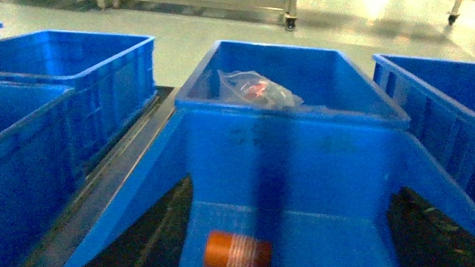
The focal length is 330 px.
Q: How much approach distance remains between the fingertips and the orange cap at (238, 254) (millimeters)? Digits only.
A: 180
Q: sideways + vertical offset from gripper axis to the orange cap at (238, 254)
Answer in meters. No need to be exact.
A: left 0.03, down 0.27
